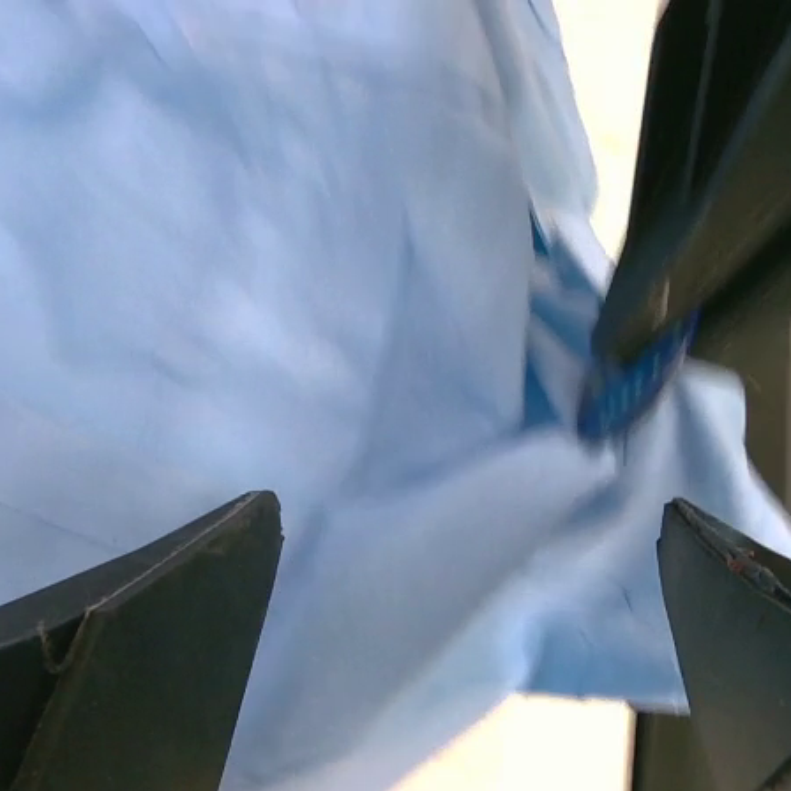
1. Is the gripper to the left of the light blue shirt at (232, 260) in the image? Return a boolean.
false
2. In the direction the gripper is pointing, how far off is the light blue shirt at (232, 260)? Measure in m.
0.110
